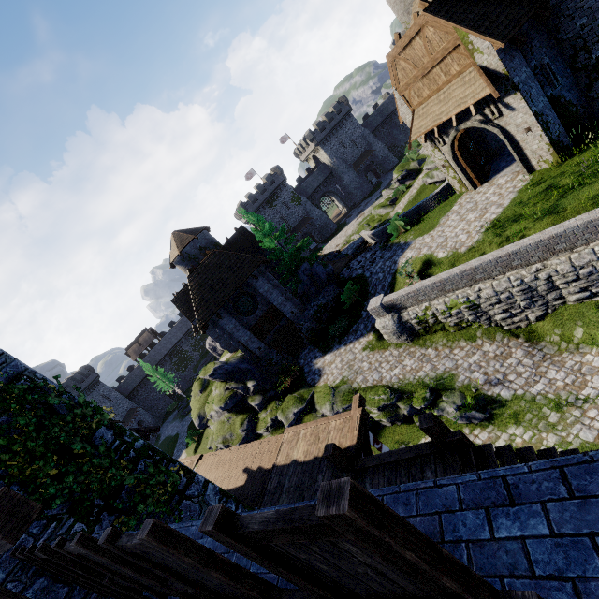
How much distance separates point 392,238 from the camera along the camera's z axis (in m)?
22.2

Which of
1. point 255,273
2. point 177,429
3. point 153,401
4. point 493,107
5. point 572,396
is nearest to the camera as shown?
point 572,396

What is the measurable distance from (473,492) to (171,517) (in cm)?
899

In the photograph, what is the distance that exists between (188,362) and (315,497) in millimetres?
58654

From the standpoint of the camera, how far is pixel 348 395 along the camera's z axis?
17.7 m

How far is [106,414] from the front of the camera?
8.45 metres

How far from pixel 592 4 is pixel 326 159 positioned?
54.4 m

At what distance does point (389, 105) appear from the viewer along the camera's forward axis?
61.8 m

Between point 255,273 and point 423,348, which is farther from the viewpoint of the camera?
point 255,273

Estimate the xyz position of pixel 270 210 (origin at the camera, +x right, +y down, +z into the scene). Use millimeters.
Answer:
(-5671, -17757, 59500)

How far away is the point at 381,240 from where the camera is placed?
83.0 ft

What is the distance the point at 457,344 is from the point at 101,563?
52.4 ft

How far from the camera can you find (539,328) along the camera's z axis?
13438 mm

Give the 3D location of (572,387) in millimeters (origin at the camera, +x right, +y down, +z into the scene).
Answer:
(10383, 3330, 11398)

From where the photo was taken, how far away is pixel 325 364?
21172 mm

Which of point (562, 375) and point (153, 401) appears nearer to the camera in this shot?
point (562, 375)

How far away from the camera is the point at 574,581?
67.3 inches

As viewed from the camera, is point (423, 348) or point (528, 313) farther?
point (423, 348)

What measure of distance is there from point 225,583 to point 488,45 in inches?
711

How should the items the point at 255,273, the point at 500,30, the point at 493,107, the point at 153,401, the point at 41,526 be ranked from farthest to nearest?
the point at 153,401 → the point at 255,273 → the point at 493,107 → the point at 500,30 → the point at 41,526

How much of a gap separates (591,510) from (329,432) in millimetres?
9156

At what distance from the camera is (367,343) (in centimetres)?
1962

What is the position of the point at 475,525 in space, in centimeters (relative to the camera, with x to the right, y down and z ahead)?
(131, 168, 222)
